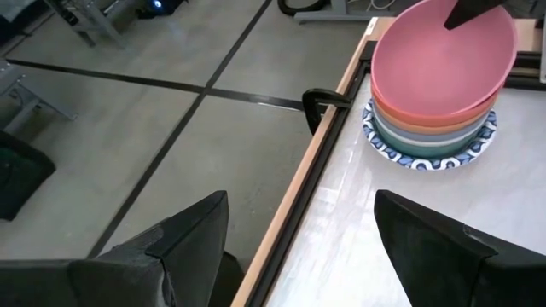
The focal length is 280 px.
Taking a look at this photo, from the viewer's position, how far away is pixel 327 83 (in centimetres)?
150.8

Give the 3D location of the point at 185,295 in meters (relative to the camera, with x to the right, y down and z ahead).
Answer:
(-0.023, 0.036, 0.070)

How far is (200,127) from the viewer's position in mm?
1620

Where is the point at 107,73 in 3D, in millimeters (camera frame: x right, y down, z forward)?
(-1410, -693, 2307)

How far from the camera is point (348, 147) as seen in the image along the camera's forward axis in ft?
1.62

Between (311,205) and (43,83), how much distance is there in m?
3.10

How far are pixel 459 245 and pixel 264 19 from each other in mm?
2216

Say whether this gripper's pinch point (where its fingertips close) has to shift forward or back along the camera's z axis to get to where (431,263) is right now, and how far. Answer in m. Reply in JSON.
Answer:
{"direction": "back", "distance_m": 0.037}

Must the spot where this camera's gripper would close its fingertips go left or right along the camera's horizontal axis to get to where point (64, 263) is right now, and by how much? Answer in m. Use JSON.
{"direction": "left", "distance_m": 0.038}

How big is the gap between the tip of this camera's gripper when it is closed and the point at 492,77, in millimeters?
306

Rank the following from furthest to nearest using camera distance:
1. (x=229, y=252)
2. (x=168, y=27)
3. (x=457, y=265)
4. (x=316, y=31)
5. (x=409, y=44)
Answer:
(x=168, y=27)
(x=316, y=31)
(x=229, y=252)
(x=409, y=44)
(x=457, y=265)

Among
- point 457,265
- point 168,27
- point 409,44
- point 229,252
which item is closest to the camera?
point 457,265

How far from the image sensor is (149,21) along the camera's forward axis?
2.56m

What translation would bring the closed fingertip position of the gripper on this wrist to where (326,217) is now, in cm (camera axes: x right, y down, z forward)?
(7.2, 7.9, 33.3)

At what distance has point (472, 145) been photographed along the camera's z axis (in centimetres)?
37.6

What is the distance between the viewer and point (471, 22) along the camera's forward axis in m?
0.31

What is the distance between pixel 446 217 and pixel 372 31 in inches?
25.24

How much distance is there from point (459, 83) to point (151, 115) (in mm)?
1824

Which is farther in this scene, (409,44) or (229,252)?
(229,252)

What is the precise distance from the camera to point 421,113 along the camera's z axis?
32.5cm

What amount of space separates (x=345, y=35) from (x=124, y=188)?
5.132 ft

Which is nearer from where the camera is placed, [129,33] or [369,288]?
[369,288]

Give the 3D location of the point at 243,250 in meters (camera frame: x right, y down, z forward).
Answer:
(-0.133, 0.400, 1.167)

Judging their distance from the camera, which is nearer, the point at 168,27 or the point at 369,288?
the point at 369,288

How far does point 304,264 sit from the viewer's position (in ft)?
1.36

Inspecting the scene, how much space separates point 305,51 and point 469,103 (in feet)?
4.96

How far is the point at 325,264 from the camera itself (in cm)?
40.6
